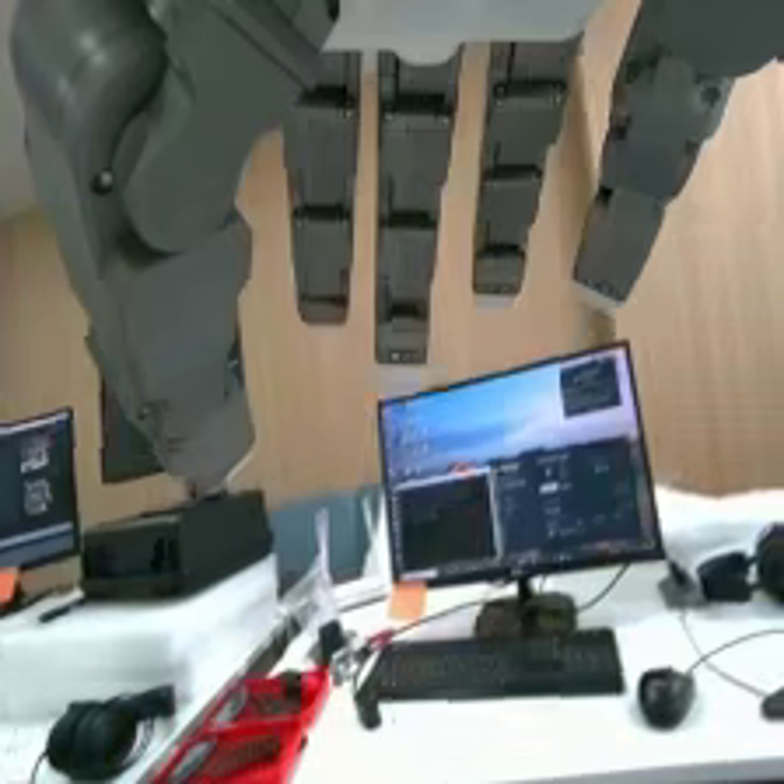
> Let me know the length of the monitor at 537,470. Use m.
0.528
